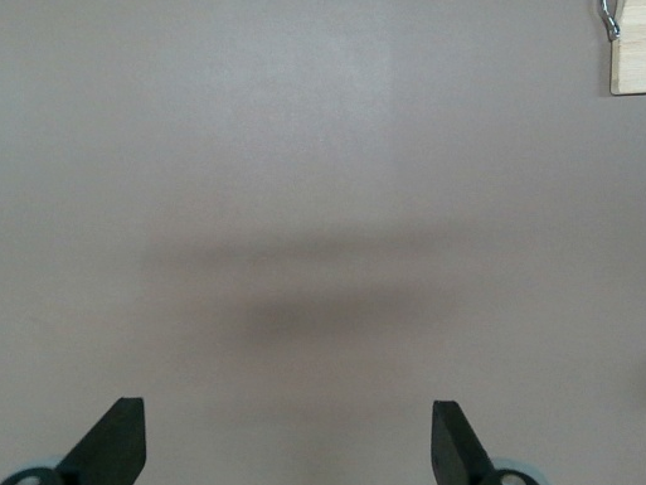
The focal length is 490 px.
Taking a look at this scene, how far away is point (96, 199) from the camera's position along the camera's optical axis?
1.888 ft

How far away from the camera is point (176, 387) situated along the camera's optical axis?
2.050 feet

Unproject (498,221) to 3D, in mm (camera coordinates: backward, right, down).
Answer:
(-587, 210, -26)

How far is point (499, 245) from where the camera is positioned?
0.593 m

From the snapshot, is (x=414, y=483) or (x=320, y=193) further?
(x=414, y=483)

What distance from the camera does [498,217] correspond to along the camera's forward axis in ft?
1.923

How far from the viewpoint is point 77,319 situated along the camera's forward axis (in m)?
0.605

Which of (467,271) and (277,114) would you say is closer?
(277,114)

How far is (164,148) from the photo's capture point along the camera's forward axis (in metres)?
0.564

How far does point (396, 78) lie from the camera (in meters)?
0.552

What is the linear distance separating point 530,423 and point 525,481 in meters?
0.611

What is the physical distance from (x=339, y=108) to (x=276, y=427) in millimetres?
409

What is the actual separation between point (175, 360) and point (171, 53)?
371 millimetres

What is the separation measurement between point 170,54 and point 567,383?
0.632 m

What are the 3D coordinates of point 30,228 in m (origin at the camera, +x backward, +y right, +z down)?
(-0.581, -0.352, -0.017)

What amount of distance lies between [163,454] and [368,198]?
1.400ft

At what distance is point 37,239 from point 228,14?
35.1cm

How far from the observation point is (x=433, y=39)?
1.785ft

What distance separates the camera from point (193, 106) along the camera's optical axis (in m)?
0.555

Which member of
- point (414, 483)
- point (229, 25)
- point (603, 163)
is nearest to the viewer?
point (229, 25)

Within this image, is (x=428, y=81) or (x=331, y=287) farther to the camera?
(x=331, y=287)

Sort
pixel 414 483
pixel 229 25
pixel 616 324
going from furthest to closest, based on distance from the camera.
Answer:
pixel 414 483 > pixel 616 324 > pixel 229 25

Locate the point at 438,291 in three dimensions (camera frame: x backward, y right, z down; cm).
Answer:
(-60.3, 14.2, 6.0)
